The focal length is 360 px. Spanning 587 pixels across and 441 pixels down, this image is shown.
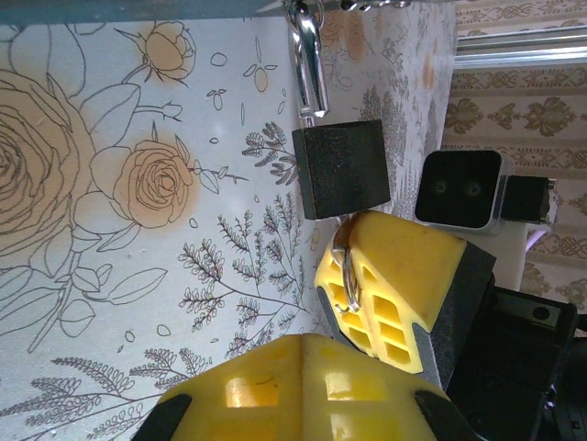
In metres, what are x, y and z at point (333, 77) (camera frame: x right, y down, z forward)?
(0.021, -0.082, 0.204)

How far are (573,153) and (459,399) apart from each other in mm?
610

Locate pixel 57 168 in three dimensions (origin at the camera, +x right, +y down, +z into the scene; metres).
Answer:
(-0.056, -0.012, 0.082)

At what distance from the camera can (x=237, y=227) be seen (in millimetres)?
146

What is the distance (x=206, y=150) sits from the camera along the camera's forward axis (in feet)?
0.41

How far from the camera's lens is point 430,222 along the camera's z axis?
0.635ft

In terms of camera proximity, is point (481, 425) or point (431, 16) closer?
point (481, 425)

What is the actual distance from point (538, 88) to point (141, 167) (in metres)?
0.72

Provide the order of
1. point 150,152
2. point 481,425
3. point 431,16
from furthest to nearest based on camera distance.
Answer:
1. point 431,16
2. point 481,425
3. point 150,152

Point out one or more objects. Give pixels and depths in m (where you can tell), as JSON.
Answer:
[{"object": "padlock", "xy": [341, 167], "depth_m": 0.110}, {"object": "key ring", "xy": [348, 283]}]

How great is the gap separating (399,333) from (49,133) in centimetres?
11.7

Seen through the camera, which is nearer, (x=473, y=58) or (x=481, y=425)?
(x=481, y=425)

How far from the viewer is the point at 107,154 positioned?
3.65 inches

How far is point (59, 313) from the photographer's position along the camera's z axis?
0.09m

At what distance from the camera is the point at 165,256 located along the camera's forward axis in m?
0.12

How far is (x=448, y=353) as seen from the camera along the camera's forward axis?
0.12m

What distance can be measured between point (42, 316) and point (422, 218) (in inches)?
6.83

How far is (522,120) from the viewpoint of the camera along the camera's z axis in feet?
2.01
